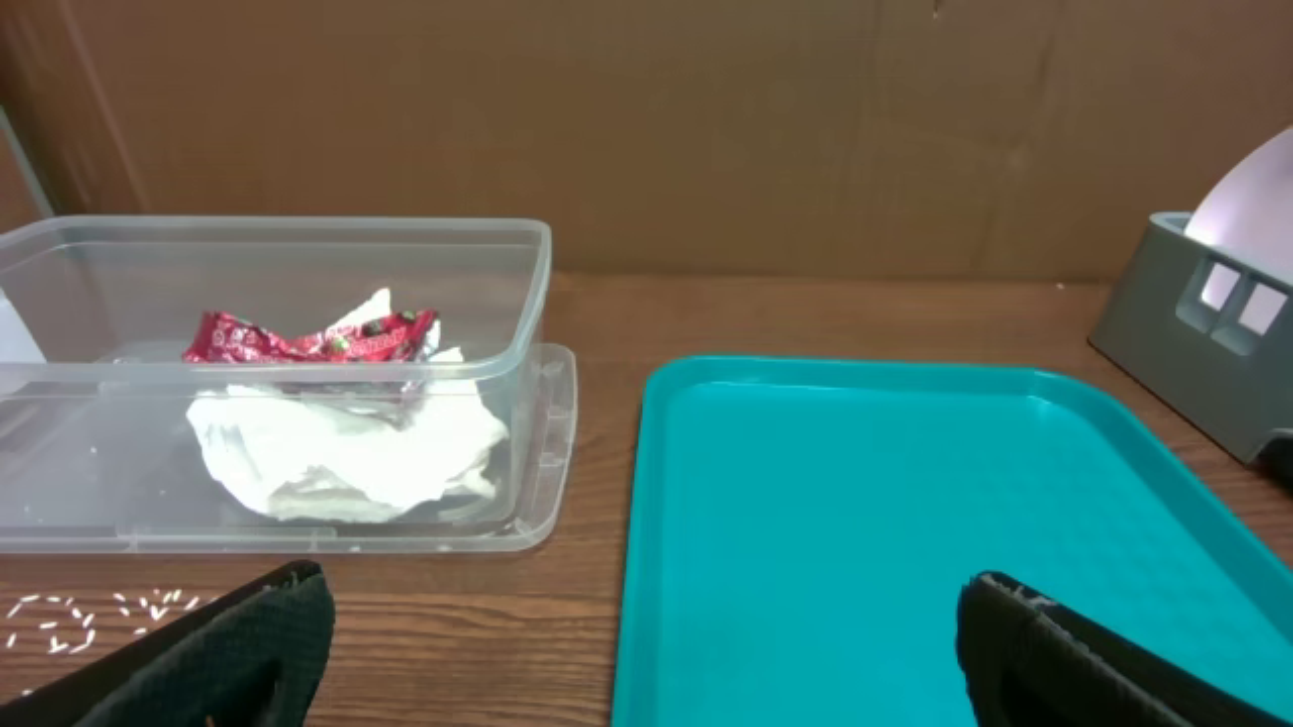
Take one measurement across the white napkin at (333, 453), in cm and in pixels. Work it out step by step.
Actual span ≈ 13.4 cm
Opposite edges: (203, 456), (490, 450)
Span in pixels = √((490 - 203)² + (456 - 450)²) = 287 px
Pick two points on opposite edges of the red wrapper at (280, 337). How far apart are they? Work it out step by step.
Actual span ≈ 12.3 cm
Opposite edges: (196, 337), (425, 337)
Span in pixels = 425 - 196 = 229 px
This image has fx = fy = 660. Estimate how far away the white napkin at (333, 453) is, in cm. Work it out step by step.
Distance = focal length × actual span / span in pixels = 660 × 13.4 / 287 = 30.8 cm
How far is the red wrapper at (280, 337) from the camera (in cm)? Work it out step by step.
Distance = focal length × actual span / span in pixels = 660 × 12.3 / 229 = 35.4 cm
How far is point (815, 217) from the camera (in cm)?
58.6
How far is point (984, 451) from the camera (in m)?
0.39
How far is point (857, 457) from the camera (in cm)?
38.6
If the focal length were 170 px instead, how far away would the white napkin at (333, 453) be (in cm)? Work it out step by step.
Distance = focal length × actual span / span in pixels = 170 × 13.4 / 287 = 7.9 cm
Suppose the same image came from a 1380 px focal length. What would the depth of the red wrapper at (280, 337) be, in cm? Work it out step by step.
Distance = focal length × actual span / span in pixels = 1380 × 12.3 / 229 = 74.1 cm
